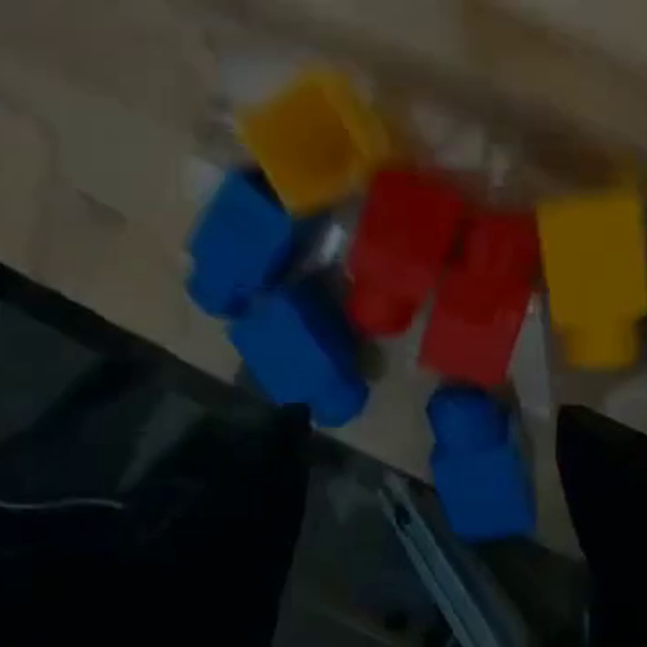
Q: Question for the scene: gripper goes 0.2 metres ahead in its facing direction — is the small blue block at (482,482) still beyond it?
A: No
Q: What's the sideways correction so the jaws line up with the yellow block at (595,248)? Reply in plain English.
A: Something like 0.057 metres to the right.
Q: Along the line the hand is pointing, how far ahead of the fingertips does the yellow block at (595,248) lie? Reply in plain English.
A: 0.088 metres more.
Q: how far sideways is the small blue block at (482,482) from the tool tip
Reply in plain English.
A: Something like 0.027 metres to the right.
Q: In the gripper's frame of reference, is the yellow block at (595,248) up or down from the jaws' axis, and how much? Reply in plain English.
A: I'd say 0.013 metres up.
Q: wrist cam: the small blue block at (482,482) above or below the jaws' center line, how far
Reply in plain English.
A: Should be 0.079 metres down.
